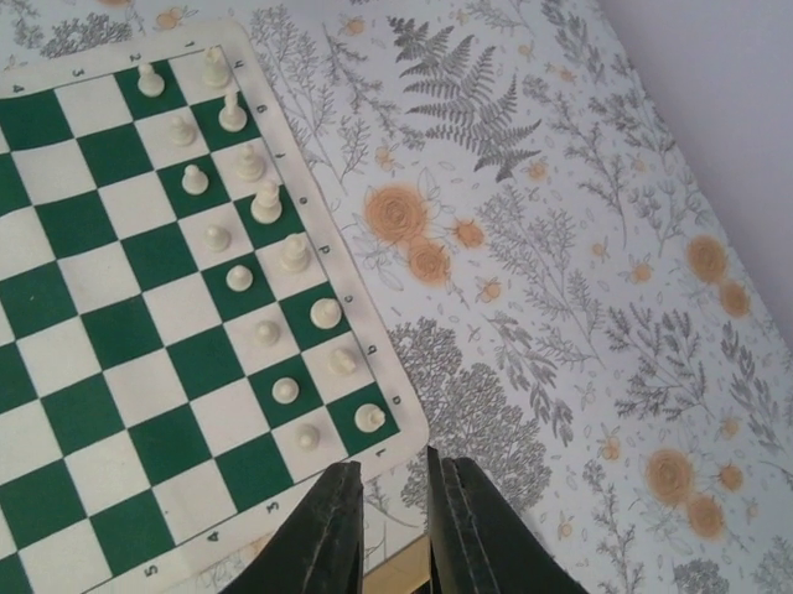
> What depth would a depth sensor at the camera report for the green-and-white checkered board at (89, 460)? Roughly is fine. Spell it out.
Thirty centimetres
> Which way is the green-and-white checkered board from the fingertips, left or right, and how far? Roughly is fine. Spell it out.
Eighteen centimetres to the left
